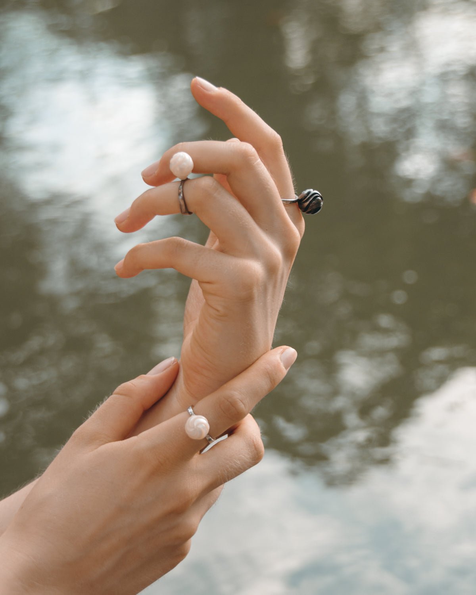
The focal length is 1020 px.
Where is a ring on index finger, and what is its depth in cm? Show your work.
Location: (307, 201)
Edges: (281, 199), (323, 202)
Size in the image = sqrt((323 - 281)^2 + (202 - 199)^2) = 42 px
Actual size ≈ 2.0 cm
Depth = focal length * actual size / size in the image = 1020 * 2.0 / 42 = 48.6 cm
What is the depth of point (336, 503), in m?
0.562
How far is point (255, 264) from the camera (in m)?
0.445
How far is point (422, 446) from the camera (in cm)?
59.0
